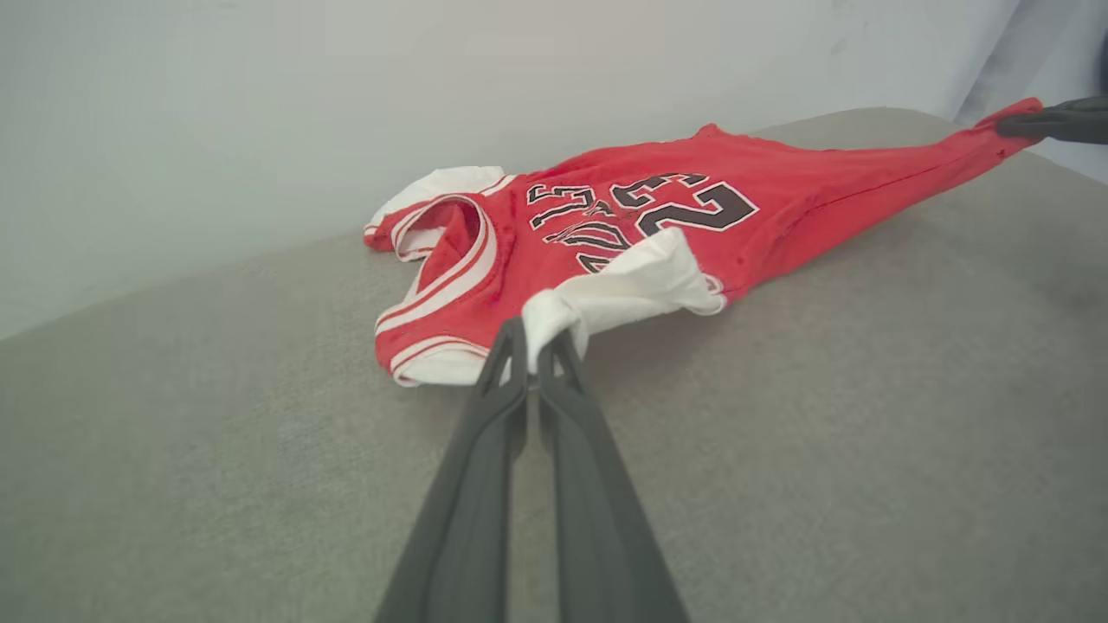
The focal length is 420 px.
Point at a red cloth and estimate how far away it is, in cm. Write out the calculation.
Pixel: (865, 185)
Endpoints: (414, 283), (1010, 137)
Size in pixels = √((1010 − 414)² + (283 − 137)²) = 614 px
Actual size ≈ 39.6 cm
Depth = focal length × actual size ÷ size in pixels = 420 × 39.6 ÷ 614 = 27.1 cm
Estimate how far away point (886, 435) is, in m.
0.217
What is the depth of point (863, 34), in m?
0.689
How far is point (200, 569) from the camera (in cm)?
17.9
